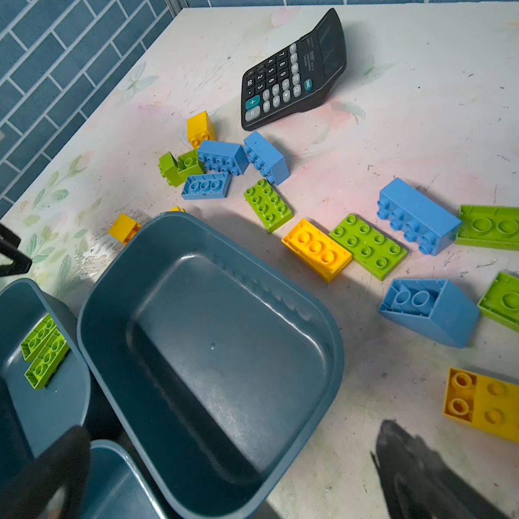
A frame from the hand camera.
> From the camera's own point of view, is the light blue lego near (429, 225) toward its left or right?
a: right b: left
a
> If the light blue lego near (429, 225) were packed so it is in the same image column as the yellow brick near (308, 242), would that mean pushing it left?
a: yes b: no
a
